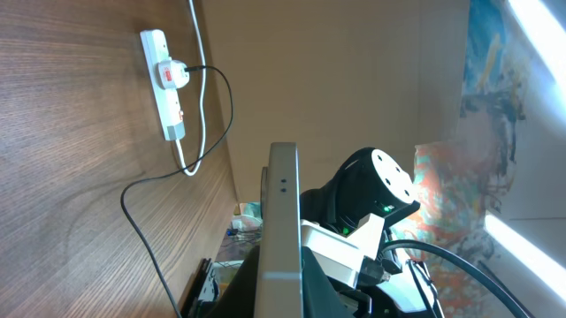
1. I want to know how far point (x=502, y=36) is from the camera. Round it.
90in
2. Tell me how far into the scene point (x=210, y=273) sits, measured from the camera. Round it.
26in
3. For point (x=461, y=28) and point (x=551, y=259), which is farther from the camera?
point (x=551, y=259)
4. What's the depth of point (x=421, y=60) in this frame? Round it.
35in
5. Less than 70in from the camera: is that where point (x=547, y=212) is? True or false?
false
